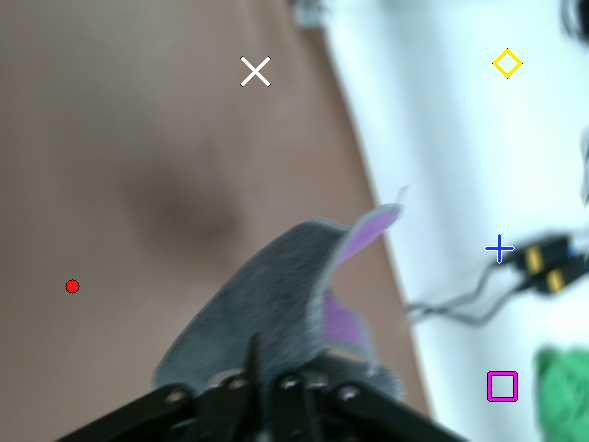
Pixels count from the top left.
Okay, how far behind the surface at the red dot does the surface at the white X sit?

The surface at the white X is farther by 7.3 centimetres.

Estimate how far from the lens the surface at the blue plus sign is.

The surface at the blue plus sign sits about 58.6 centimetres away.

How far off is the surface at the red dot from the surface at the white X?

About 35.2 centimetres, straight-line.

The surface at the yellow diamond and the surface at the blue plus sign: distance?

Roughly 30.9 centimetres.

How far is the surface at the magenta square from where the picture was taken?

Estimated at 57.4 centimetres.

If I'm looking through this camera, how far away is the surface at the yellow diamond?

Estimated at 59.1 centimetres.

